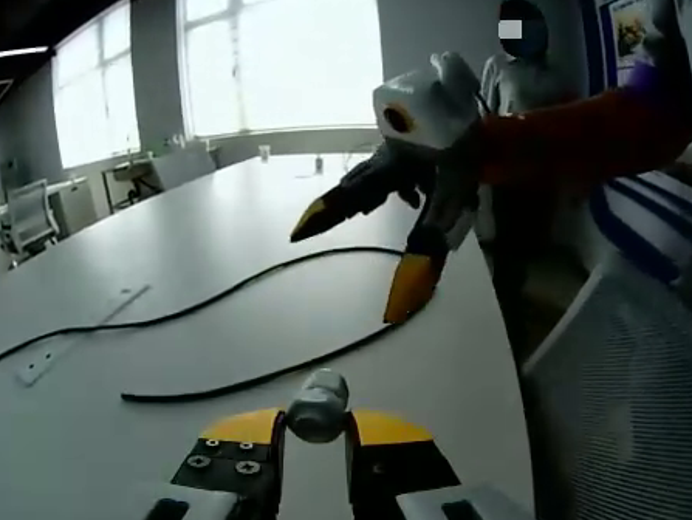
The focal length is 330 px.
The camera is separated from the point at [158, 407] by 273 millimeters.
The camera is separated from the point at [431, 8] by 1752 millimeters.
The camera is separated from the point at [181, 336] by 385 millimeters.
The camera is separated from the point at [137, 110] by 2829 millimeters.
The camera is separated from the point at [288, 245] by 655 millimeters.
